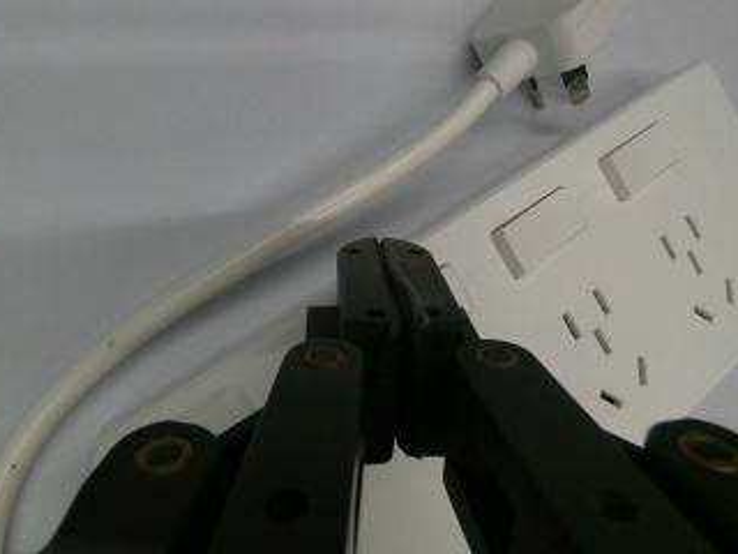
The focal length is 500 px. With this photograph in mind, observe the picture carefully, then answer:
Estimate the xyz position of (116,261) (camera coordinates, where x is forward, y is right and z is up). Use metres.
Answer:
(0.123, -0.064, 0.004)

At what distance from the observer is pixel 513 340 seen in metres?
0.130

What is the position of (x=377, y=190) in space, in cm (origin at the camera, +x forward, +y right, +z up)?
(12.8, 0.2, 2.2)

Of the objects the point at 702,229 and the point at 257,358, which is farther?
the point at 702,229

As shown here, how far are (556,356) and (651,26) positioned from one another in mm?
142

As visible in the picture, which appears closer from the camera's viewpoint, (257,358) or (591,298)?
(257,358)

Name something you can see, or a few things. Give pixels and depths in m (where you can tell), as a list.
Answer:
- white plug [547, 33]: 0.139 m
- thick white round cable [238, 271]

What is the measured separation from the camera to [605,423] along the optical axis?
137mm

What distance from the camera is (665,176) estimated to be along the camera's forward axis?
15.4cm

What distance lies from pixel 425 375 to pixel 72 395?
0.084m

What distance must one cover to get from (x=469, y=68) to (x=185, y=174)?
0.097 metres

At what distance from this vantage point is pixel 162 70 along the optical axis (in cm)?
13.2

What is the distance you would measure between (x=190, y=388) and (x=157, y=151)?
0.065 metres

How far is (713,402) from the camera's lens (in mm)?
184

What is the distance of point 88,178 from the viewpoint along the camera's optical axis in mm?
123

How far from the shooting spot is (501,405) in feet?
0.215

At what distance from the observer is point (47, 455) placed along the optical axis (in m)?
0.113
